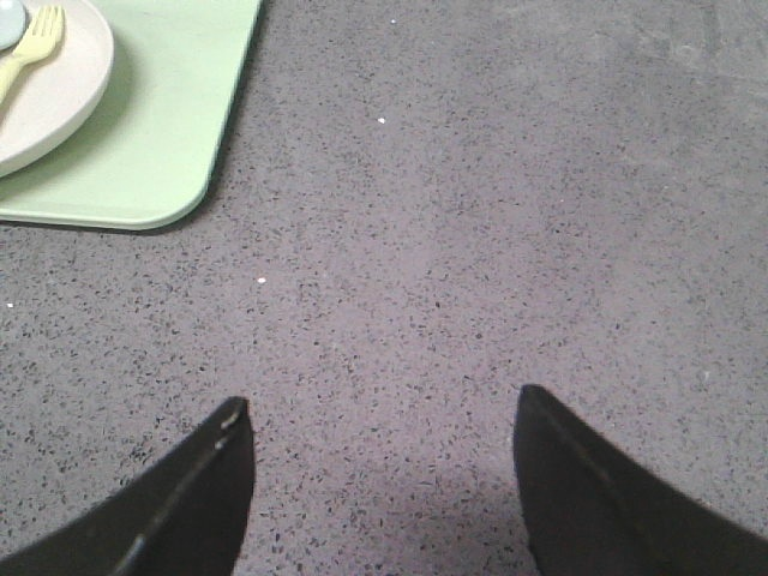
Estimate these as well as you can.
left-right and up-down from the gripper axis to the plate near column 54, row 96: left: 211 millimeters, up: 44 millimeters
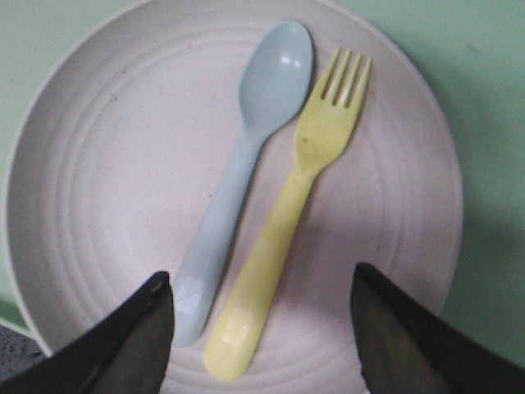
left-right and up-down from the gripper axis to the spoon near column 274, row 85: right: 3 millimeters, up: 49 millimeters
